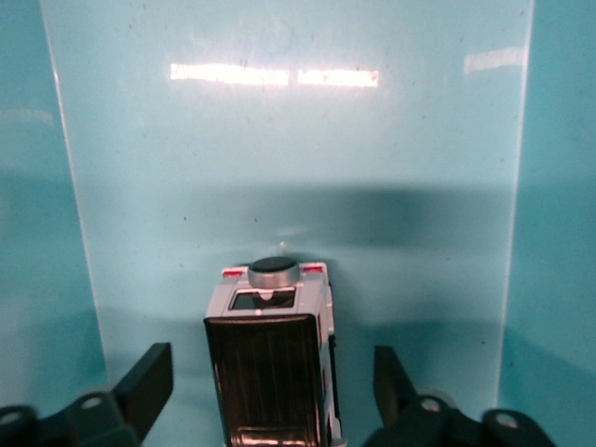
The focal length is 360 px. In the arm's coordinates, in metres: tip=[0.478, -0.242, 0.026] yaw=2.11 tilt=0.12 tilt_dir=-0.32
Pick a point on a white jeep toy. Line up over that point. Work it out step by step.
White jeep toy: at (275, 368)
Where the gripper would land: (276, 356)
Error right in the picture: about 0.003 m
Error up in the picture: about 0.010 m (measured in the arm's xy plane; from this camera angle, the point appears below the landing spot)
Picture right, in the arm's axes = (cos(yaw), sin(yaw)) = (cos(2.11), sin(2.11)) = (-0.513, 0.858)
Picture up, in the arm's axes = (-sin(yaw), cos(yaw)) = (-0.858, -0.513)
Move = error right * picture right + error up * picture up = 0.003 * (-0.513, 0.858) + 0.010 * (-0.858, -0.513) = (-0.010, -0.003) m
Goal = tip + move = (0.478, -0.242) + (-0.010, -0.003) = (0.468, -0.245) m
Length of the move = sqrt((-0.010)^2 + (-0.003)^2) = 0.010 m
Lined up before moving (within 0.02 m)? 0.010 < 0.02, so yes
